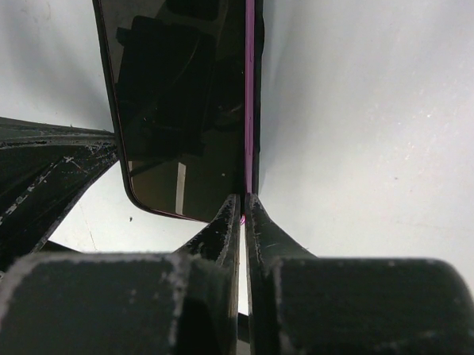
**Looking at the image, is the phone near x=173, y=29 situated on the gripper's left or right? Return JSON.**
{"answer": "left"}

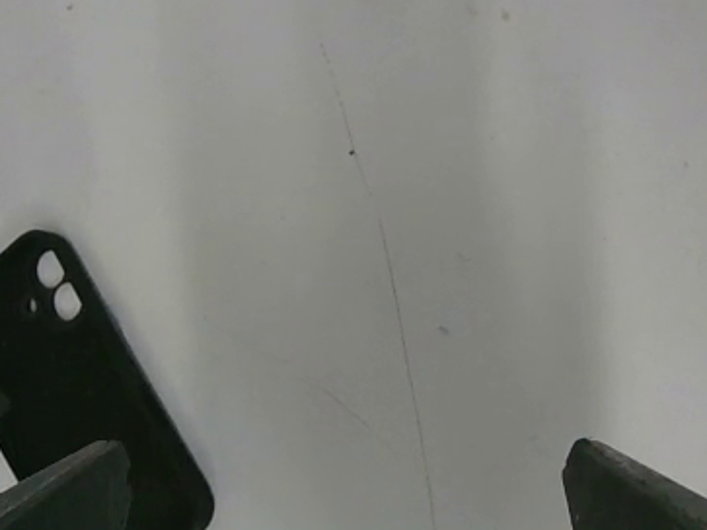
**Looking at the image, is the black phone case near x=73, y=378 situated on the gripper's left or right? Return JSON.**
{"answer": "left"}

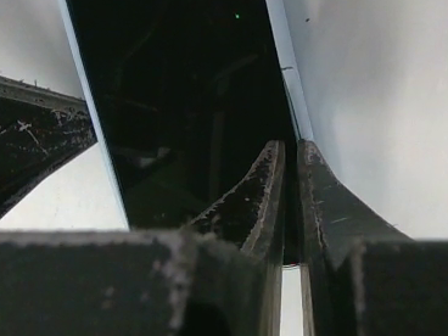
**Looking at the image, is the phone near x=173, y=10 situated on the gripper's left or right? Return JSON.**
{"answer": "left"}

